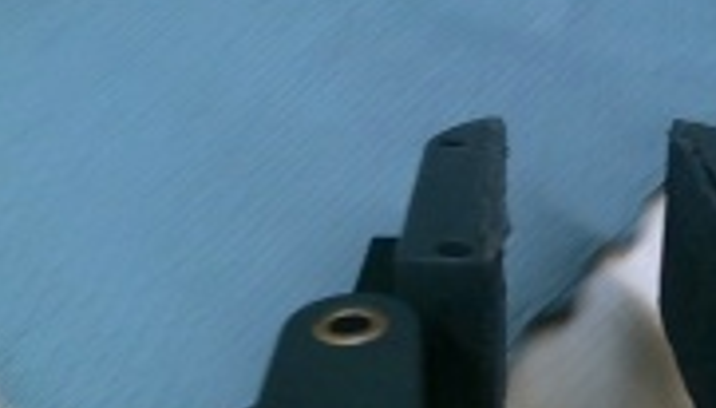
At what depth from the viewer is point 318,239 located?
12.8 cm

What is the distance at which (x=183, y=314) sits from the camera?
0.13m

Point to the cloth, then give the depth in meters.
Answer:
[334,29], 0.146 meters

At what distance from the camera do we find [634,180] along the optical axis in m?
0.12

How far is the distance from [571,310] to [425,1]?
6.0 cm

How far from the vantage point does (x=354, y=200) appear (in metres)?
0.13

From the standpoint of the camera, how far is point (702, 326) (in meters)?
0.08

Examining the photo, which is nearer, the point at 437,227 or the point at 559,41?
the point at 437,227

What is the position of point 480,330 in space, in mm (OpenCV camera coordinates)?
(11, 11, 75)

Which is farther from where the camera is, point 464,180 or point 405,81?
point 405,81

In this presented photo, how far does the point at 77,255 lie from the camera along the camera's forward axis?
0.13 meters

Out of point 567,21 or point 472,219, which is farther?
point 567,21

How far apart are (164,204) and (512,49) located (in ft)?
0.19

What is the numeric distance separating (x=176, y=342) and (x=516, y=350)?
0.152 feet

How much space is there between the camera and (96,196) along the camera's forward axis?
13.8 cm

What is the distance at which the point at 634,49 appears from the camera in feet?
0.44

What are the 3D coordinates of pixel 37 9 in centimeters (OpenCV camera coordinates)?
(-5.4, -3.4, 15.9)

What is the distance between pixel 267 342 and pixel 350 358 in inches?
2.15
